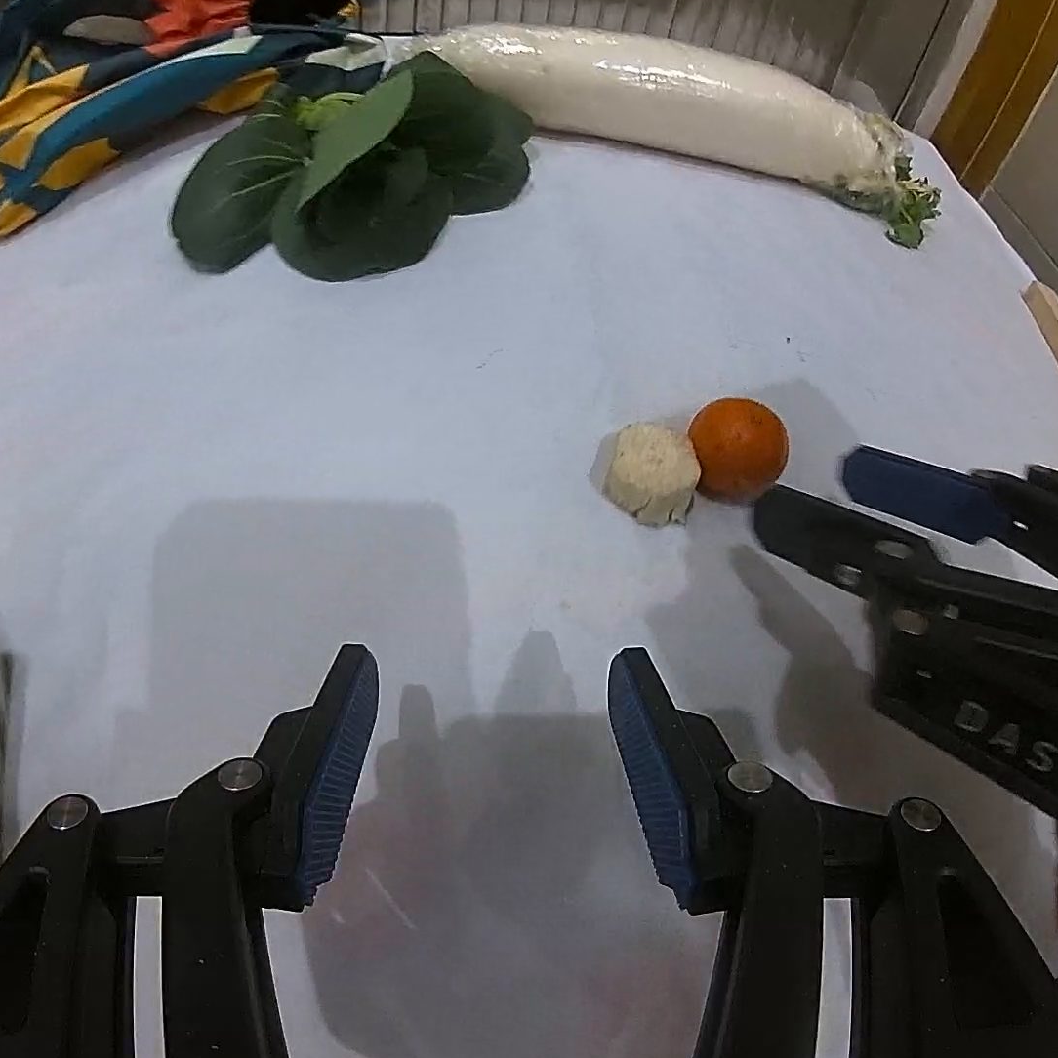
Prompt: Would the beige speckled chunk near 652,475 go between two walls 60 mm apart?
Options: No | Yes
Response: Yes

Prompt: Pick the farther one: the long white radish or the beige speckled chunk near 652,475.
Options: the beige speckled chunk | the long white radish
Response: the long white radish

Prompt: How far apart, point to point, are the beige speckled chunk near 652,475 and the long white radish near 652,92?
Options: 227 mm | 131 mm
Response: 227 mm

